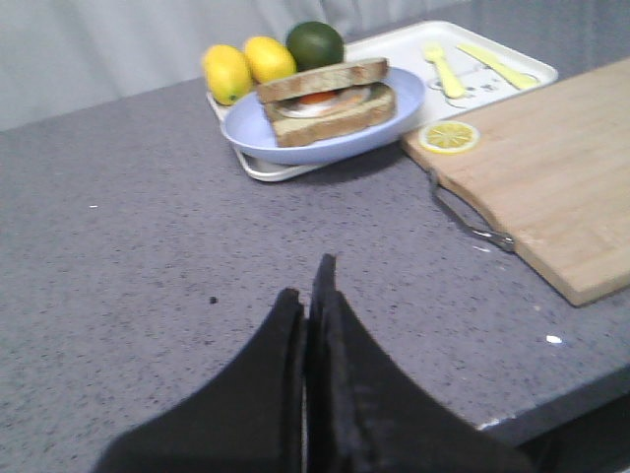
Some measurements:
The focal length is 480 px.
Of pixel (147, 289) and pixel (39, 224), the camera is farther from pixel (39, 224).
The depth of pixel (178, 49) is 29in.
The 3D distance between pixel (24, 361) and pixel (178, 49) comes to 20in.
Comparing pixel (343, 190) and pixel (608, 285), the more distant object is pixel (343, 190).
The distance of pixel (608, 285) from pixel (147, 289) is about 13in.
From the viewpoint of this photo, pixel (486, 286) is 14in away.
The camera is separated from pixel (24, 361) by 14in.
